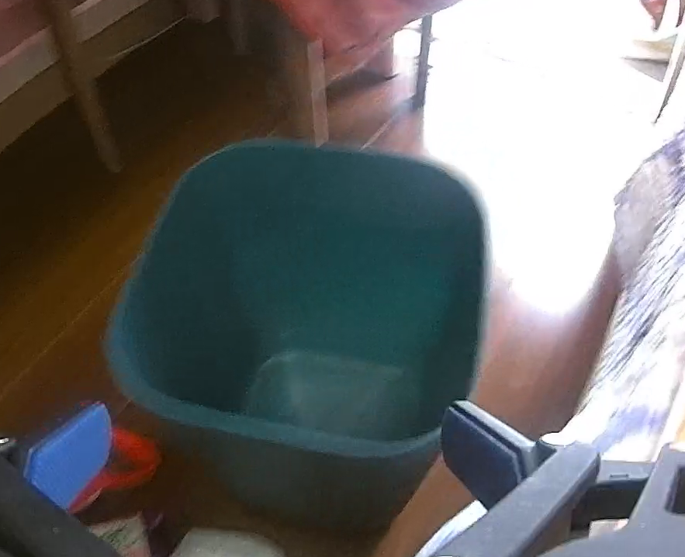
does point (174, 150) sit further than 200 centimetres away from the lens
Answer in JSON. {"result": false}
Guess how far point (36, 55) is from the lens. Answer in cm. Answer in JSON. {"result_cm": 83}
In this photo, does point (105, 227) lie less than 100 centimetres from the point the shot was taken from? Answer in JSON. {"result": true}
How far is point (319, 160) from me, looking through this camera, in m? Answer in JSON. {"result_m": 0.42}
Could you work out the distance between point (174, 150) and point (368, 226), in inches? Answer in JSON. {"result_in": 20}
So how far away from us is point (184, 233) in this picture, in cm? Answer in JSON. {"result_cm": 41}
